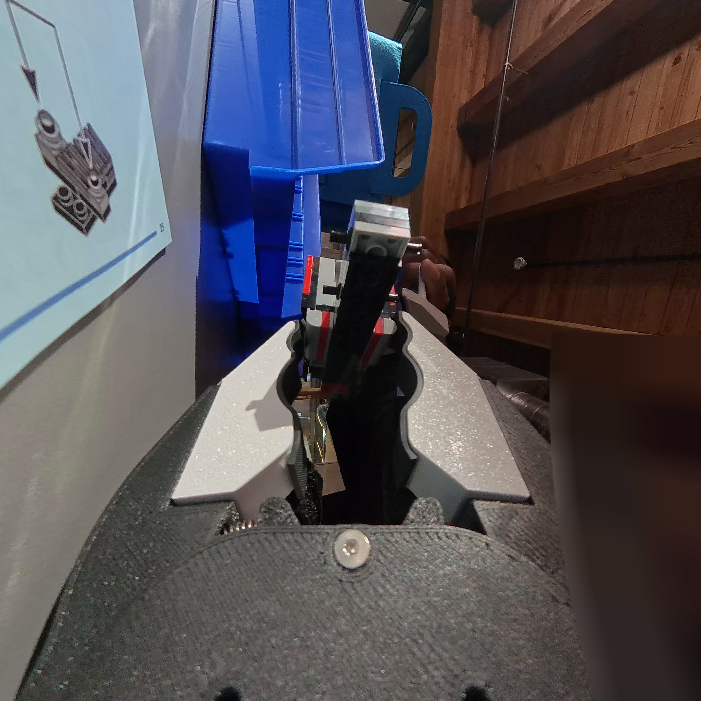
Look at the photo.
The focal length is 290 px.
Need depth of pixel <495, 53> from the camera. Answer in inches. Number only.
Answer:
138.5
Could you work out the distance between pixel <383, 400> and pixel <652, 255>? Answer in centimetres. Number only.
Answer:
282.4
